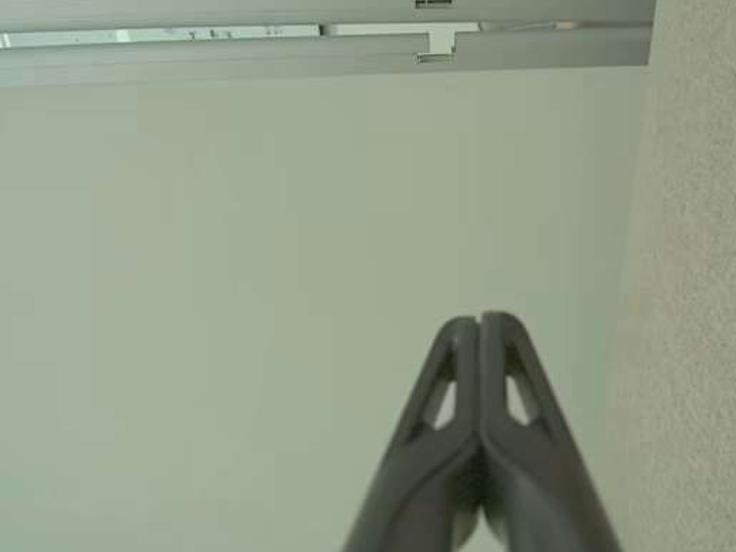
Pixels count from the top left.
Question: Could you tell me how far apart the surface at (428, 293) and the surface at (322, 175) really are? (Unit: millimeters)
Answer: 128

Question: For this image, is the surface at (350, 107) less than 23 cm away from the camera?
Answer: no

